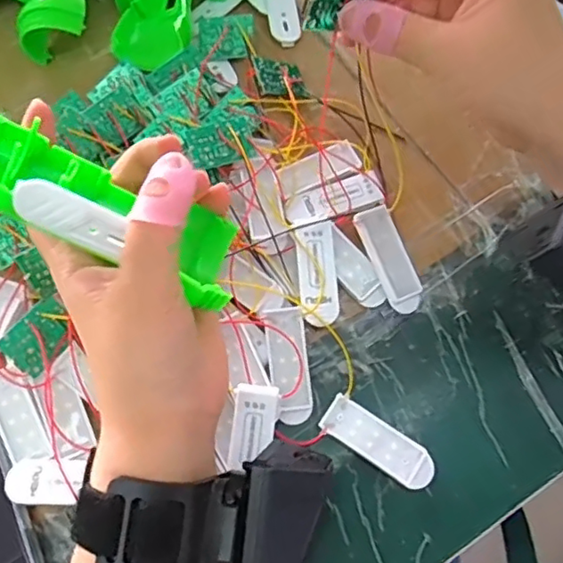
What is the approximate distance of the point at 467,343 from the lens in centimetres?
31.3

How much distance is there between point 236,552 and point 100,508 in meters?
0.06

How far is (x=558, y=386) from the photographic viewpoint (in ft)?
0.99

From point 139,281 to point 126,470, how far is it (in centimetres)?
7.2

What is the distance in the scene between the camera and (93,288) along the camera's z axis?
8.97 inches

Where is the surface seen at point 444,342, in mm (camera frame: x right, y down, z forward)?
(87, 32, 314)

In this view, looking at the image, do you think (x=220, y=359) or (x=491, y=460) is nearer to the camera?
(x=220, y=359)

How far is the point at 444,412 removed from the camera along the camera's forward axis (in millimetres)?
300

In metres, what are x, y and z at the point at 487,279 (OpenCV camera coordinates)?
(0.113, -0.001, 0.325)

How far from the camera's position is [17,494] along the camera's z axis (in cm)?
27.4

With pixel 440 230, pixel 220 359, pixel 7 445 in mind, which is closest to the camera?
pixel 220 359

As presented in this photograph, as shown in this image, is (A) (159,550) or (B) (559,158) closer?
(A) (159,550)

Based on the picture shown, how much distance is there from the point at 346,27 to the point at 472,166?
11.9 cm

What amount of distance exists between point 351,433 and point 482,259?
0.400ft

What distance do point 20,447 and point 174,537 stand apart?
116 mm

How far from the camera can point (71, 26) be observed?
35.0cm

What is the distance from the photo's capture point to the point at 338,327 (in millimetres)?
317

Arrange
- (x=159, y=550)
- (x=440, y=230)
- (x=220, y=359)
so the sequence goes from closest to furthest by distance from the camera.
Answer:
1. (x=159, y=550)
2. (x=220, y=359)
3. (x=440, y=230)

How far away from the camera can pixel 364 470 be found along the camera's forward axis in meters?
0.29

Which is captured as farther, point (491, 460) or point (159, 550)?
point (491, 460)

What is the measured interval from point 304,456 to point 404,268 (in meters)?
0.12

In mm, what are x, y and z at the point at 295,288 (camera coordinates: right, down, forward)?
(7, 4, 312)

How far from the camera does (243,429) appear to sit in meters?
0.28
